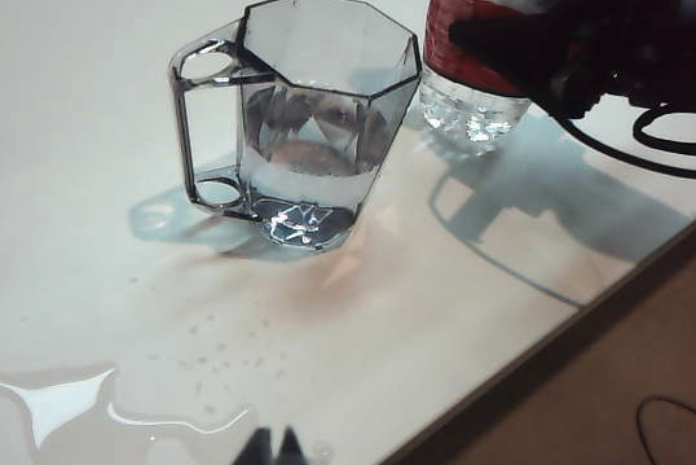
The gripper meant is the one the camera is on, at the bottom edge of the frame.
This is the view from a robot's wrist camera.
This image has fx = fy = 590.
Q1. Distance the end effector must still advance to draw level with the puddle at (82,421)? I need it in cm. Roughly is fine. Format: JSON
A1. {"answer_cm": 10}

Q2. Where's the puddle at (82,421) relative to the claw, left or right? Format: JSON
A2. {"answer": "left"}

